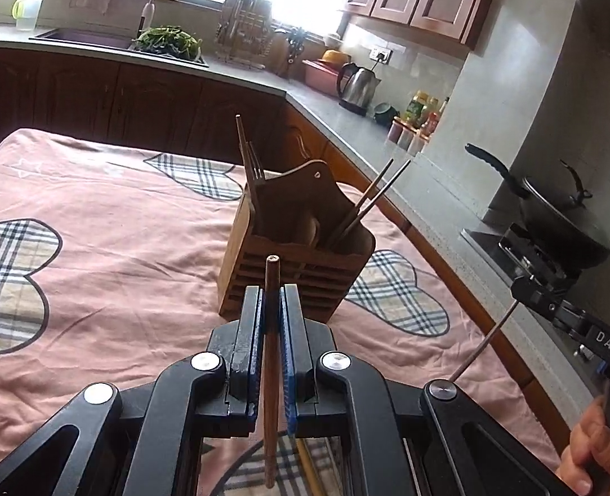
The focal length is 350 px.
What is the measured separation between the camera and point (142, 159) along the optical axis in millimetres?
592

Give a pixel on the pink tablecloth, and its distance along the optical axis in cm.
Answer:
[103, 264], 36.1 cm

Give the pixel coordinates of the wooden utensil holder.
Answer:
(297, 250)

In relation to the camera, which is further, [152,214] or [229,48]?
[229,48]

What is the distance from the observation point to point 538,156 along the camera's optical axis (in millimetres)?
833

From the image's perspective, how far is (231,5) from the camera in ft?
4.540

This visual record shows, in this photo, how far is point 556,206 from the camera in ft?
2.097

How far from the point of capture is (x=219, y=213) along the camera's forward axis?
0.548 metres

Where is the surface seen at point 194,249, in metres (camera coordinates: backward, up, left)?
(-0.452, -0.004, 0.148)

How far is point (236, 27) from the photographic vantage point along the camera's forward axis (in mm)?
1443

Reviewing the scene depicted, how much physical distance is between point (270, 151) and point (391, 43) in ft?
3.070

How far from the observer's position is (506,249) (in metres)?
0.773

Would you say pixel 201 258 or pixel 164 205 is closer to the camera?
pixel 201 258

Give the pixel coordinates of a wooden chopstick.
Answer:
(270,359)

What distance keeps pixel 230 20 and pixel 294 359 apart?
1774 millimetres

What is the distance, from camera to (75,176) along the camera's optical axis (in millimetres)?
460

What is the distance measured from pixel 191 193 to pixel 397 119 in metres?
1.006

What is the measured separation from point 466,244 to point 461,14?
793mm

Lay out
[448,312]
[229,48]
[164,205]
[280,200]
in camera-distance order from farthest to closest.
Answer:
1. [229,48]
2. [448,312]
3. [164,205]
4. [280,200]

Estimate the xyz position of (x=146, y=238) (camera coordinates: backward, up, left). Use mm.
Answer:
(-429, 10, 210)
